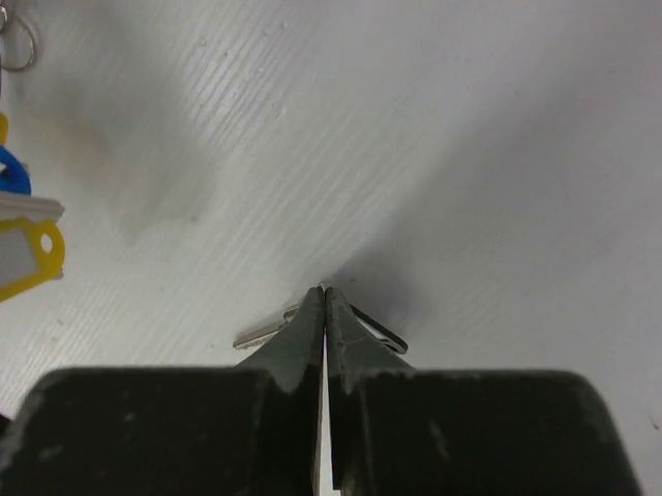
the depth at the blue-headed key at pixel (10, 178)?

13.6 centimeters

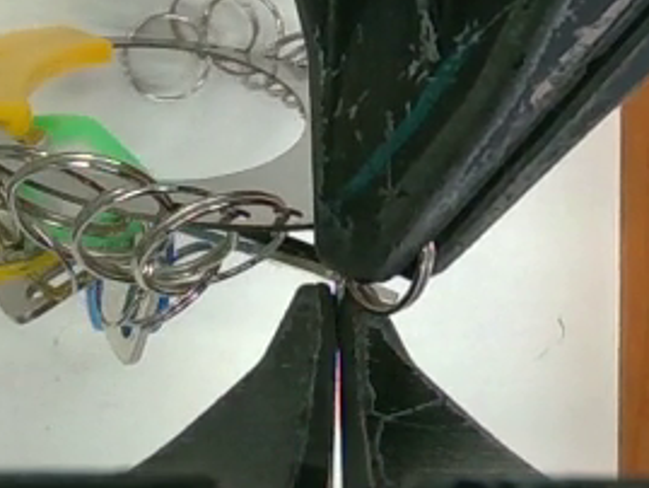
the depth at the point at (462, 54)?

9.2 centimeters

